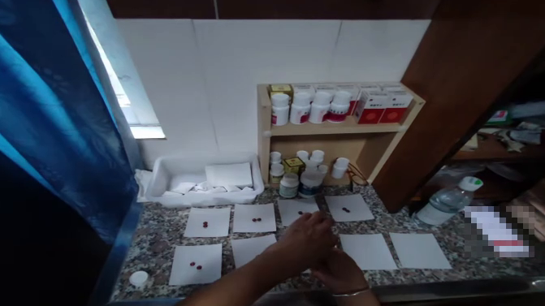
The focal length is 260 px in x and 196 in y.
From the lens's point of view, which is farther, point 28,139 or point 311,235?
point 28,139

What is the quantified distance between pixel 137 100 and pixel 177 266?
20.34 inches

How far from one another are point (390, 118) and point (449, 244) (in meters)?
0.38

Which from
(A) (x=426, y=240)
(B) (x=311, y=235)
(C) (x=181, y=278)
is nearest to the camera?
(B) (x=311, y=235)

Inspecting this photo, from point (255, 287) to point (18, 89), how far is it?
0.57 meters

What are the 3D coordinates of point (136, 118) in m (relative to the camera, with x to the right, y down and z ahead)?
(-0.351, -0.116, 0.684)

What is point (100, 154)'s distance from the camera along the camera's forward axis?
24.57 inches

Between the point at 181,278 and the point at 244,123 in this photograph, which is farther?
the point at 244,123

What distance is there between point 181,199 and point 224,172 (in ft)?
0.48

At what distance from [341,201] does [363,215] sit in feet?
0.23

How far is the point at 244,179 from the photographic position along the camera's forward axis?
0.65 metres

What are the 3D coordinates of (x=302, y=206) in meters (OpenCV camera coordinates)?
(0.074, 0.174, 0.614)

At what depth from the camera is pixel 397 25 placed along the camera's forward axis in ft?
1.71

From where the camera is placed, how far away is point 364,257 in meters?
0.49

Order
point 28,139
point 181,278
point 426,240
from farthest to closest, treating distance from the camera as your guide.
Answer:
1. point 426,240
2. point 28,139
3. point 181,278

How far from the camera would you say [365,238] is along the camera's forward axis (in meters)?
0.53

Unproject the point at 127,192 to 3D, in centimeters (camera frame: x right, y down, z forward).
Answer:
(-42.4, 15.1, 72.3)

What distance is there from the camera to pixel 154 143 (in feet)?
2.15

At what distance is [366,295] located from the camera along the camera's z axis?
0.33 meters

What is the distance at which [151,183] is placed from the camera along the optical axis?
58.8 centimetres

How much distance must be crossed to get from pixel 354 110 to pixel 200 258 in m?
0.51

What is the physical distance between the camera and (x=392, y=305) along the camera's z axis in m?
0.62
